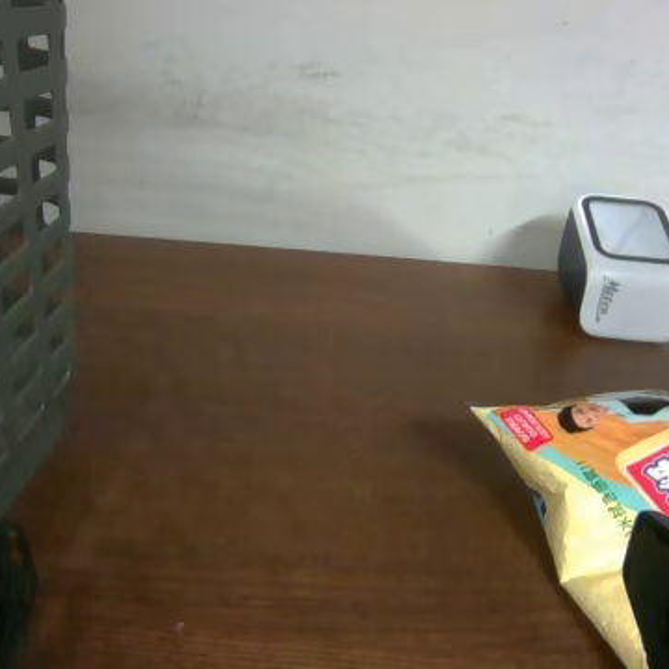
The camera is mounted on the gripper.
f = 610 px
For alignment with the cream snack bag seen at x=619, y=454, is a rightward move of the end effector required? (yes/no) Yes.
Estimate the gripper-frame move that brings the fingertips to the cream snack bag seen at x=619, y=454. Right by 0.148 m, down by 0.119 m, forward by 0.181 m.
